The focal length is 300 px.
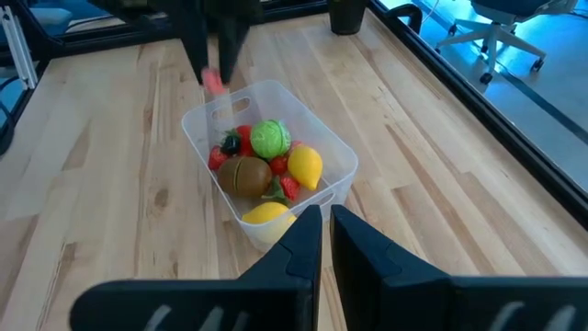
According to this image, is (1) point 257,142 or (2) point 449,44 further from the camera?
(2) point 449,44

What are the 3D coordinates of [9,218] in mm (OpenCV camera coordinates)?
(-374, 69, 382)

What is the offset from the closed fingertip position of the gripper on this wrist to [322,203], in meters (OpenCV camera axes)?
(0.012, 0.020, 0.194)

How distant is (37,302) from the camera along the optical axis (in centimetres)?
31.3

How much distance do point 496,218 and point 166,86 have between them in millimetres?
559

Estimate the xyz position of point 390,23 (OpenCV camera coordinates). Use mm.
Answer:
(200, -311, 655)

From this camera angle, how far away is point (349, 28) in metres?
0.64

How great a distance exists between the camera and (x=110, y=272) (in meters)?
0.33

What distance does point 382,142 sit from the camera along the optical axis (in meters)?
0.44

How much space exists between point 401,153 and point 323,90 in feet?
0.60

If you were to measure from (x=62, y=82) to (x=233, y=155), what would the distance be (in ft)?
1.46

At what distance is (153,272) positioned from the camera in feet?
1.08

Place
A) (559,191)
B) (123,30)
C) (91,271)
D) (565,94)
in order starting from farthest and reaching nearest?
(565,94)
(123,30)
(559,191)
(91,271)

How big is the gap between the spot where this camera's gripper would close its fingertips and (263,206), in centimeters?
20.2

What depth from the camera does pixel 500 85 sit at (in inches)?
73.00

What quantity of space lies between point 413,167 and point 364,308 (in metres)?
0.37

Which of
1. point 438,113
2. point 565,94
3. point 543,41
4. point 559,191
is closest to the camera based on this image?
point 559,191

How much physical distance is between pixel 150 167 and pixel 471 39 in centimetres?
231.7

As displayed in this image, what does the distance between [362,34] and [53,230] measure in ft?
2.08

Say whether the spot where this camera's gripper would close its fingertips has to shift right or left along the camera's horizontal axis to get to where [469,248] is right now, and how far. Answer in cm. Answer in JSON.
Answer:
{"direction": "right", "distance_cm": 17.9}

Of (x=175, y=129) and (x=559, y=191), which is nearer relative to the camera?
(x=559, y=191)

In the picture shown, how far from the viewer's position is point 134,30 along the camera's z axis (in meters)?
0.67

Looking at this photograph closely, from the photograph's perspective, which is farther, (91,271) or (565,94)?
(565,94)

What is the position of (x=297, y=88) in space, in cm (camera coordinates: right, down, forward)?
(-0.5, -13.5, 53.0)

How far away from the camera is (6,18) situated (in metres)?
0.55

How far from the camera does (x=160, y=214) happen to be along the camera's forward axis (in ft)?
1.24

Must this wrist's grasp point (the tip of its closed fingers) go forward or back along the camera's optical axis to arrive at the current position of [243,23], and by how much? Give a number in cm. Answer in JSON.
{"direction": "forward", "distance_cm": 16.5}
